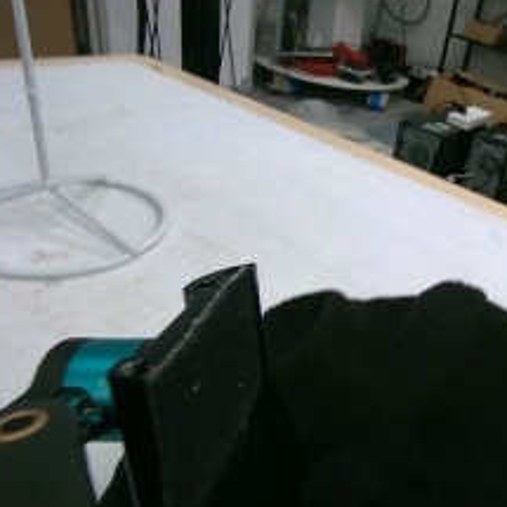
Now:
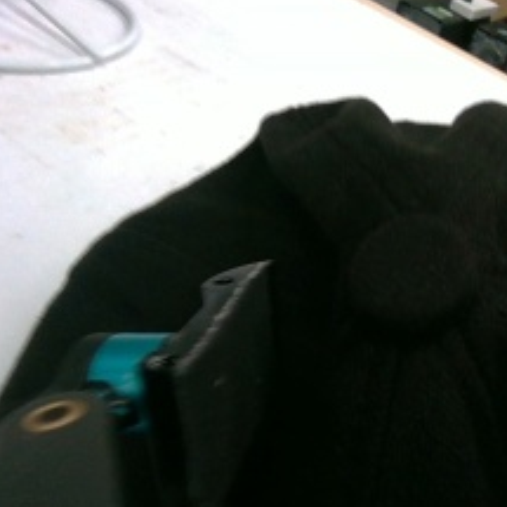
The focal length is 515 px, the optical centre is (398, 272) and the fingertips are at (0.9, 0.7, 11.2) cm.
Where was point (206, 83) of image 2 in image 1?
[223, 259]
